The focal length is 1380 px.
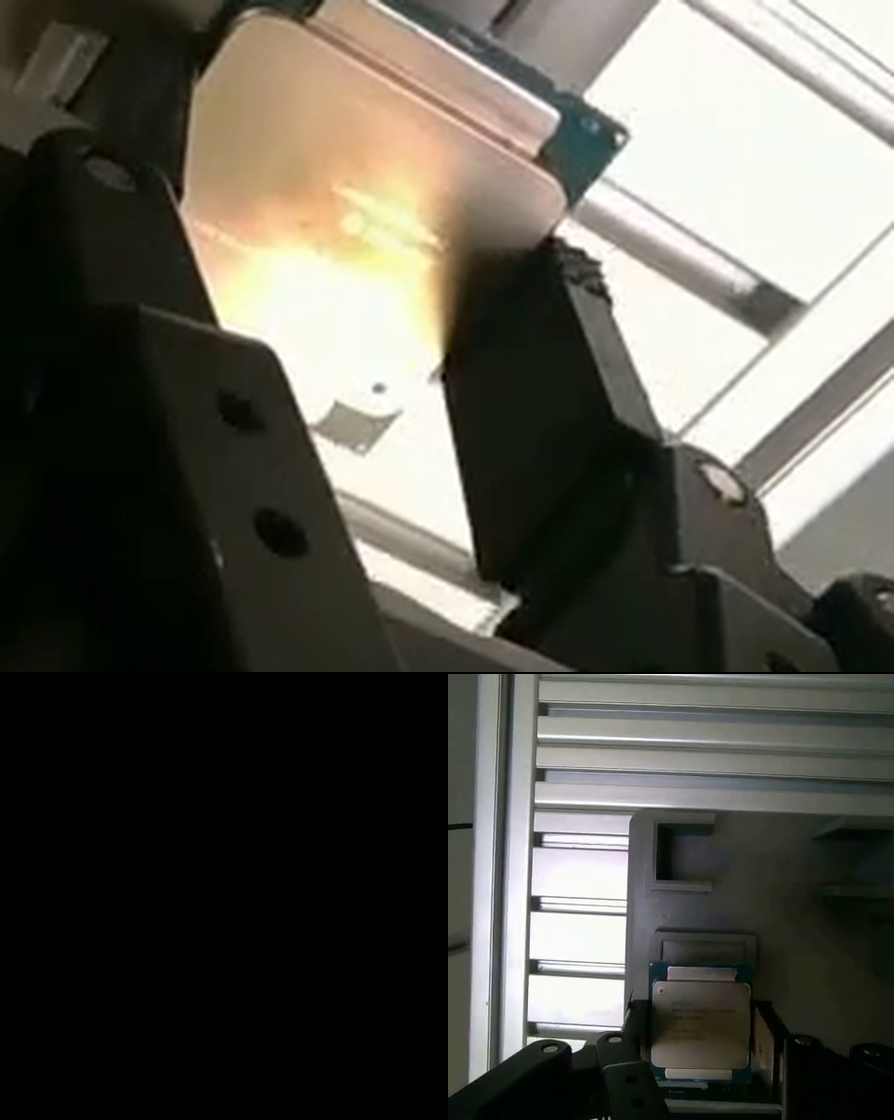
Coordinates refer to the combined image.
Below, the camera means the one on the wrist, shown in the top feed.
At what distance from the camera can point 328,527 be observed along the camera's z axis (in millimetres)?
82

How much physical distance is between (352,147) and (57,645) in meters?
0.075

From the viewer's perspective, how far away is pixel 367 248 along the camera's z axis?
0.479 ft

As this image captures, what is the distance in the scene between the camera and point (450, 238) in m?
0.148

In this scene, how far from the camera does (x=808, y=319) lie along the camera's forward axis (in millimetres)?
251

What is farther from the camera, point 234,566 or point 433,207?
point 433,207

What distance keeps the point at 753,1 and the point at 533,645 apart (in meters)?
0.129

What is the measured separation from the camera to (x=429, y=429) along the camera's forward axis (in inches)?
10.09

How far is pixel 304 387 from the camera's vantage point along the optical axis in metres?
0.155

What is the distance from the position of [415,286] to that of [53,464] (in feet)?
0.217

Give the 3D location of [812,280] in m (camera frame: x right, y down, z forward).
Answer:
(0.063, -0.010, 0.246)

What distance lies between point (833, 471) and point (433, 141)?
0.156 metres

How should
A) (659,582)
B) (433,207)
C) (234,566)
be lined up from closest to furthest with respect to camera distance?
1. (234,566)
2. (659,582)
3. (433,207)

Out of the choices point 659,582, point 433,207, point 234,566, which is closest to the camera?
point 234,566

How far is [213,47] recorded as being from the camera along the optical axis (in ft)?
0.436

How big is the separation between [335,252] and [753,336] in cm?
12.6

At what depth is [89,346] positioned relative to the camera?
9.5 cm

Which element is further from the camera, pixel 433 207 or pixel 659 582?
pixel 433 207

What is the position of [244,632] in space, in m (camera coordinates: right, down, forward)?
(-0.010, 0.015, 0.070)

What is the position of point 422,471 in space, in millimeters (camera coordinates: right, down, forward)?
(-5, 25, 263)

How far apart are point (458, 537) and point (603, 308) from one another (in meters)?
0.135

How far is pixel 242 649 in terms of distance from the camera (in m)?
0.069
